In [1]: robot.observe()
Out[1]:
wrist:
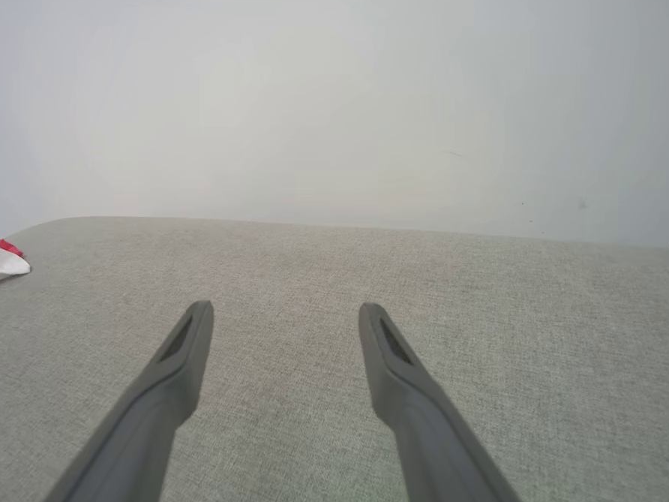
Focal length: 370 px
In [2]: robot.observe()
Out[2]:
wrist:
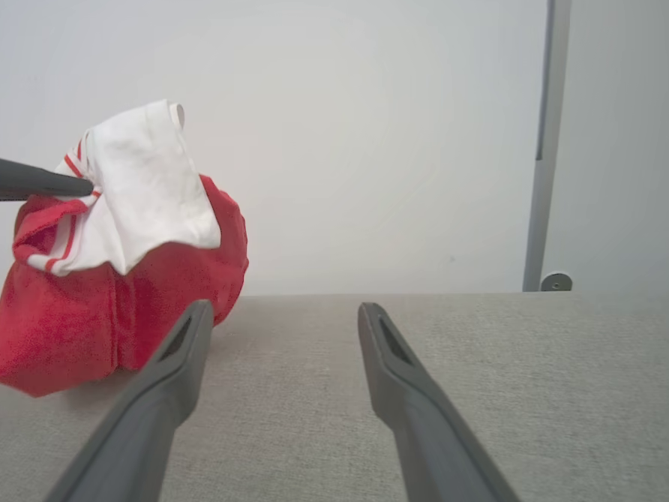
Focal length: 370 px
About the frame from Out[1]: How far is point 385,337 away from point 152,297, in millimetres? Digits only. 234
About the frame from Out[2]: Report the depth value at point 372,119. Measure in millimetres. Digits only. 528
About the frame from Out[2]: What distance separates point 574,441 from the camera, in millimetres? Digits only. 233
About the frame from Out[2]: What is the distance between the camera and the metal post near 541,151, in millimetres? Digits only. 530
